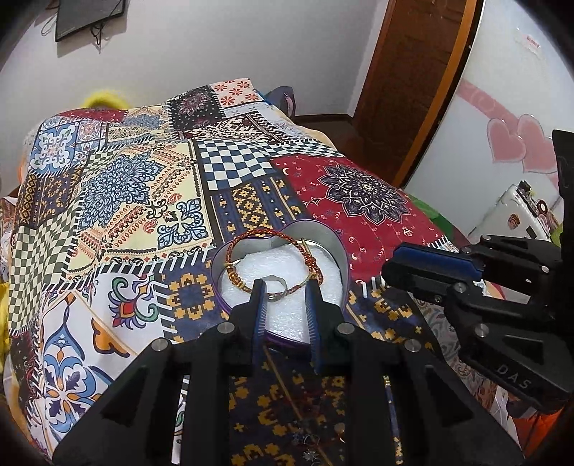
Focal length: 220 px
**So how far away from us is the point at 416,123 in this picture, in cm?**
Around 130.9 cm

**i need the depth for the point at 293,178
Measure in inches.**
Around 10.0 in

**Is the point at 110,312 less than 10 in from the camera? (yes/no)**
Yes

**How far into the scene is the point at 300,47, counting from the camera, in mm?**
Around 1146 mm

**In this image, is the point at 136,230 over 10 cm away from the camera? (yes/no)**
Yes

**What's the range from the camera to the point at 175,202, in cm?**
Around 21.0 cm

